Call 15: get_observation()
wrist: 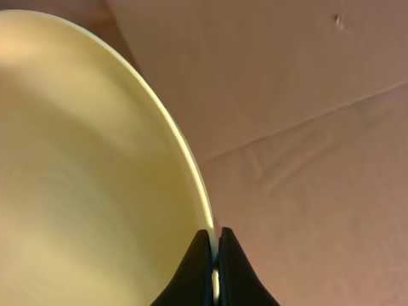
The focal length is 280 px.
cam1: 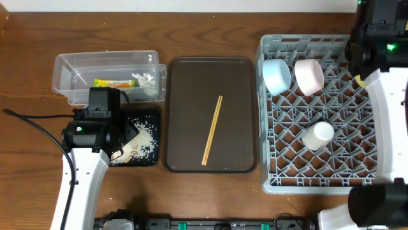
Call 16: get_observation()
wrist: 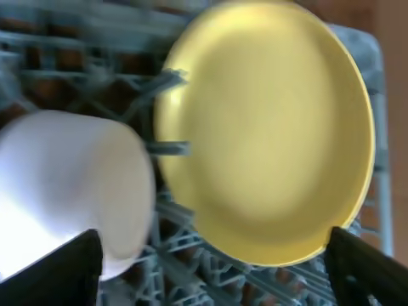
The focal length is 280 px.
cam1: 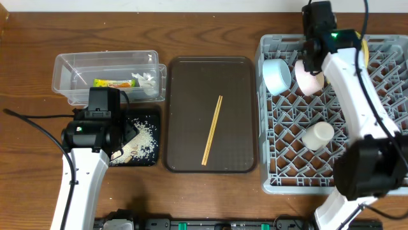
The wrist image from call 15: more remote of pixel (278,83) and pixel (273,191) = pixel (273,191)
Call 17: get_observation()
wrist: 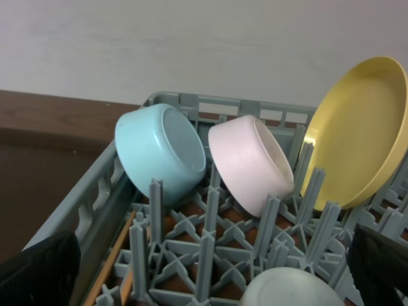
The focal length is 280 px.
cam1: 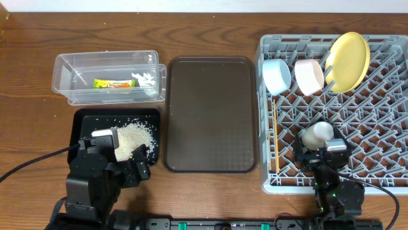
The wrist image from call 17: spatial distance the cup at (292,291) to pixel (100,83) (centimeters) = 57.7
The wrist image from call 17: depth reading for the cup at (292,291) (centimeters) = 14.7
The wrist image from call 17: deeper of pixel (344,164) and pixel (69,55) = pixel (69,55)
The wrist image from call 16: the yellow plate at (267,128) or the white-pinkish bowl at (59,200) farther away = yellow plate
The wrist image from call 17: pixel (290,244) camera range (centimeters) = 29.2
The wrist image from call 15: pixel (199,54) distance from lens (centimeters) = 49.3
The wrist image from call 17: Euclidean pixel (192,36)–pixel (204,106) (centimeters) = 14.4
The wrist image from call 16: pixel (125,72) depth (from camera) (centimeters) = 25.6
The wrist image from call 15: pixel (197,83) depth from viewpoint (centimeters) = 51.6
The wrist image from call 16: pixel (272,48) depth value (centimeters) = 20.8
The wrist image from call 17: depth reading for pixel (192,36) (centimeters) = 53.5
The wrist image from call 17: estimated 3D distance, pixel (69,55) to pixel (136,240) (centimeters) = 51.6
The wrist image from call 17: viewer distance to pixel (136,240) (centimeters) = 20.7
